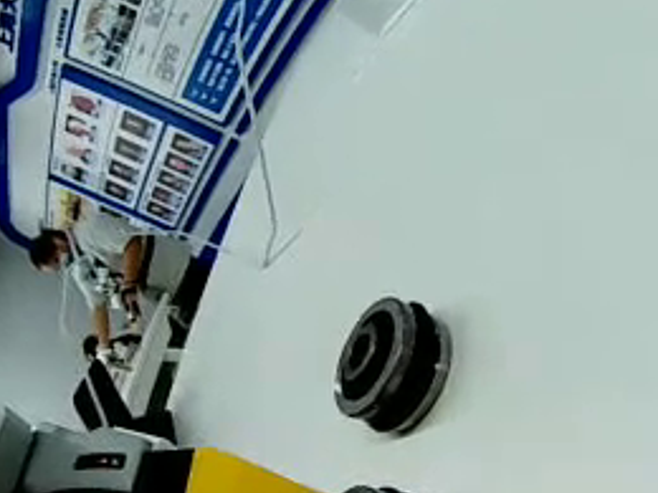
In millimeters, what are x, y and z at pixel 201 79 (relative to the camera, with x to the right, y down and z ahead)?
(-674, -898, 2698)

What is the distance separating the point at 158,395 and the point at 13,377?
2652 mm

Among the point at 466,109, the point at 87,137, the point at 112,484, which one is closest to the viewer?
the point at 112,484

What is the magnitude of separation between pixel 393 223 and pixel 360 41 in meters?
0.40

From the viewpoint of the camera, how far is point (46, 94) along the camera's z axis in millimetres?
2895

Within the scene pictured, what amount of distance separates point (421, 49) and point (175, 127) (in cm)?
287.1

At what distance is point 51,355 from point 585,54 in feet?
15.28

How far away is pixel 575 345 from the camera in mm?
116

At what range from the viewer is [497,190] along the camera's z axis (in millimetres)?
181

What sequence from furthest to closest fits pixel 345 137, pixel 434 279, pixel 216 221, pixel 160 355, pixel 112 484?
pixel 216 221 → pixel 160 355 → pixel 345 137 → pixel 434 279 → pixel 112 484

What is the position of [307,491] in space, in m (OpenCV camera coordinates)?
(-0.006, 0.069, 0.139)

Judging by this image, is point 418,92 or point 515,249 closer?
point 515,249

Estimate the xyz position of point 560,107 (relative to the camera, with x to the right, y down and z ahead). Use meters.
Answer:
(0.078, -0.050, 0.167)

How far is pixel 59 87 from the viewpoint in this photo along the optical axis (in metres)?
2.84

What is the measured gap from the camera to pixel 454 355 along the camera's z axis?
160 mm

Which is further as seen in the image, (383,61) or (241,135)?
(241,135)

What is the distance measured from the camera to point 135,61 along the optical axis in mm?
2648

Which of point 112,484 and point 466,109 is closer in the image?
point 112,484

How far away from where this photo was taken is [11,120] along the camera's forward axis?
10.162 ft

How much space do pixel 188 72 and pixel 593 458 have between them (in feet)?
9.39

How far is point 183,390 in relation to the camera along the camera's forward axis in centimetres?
63.4

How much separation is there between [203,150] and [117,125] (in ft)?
1.87

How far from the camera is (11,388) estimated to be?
3.77 meters
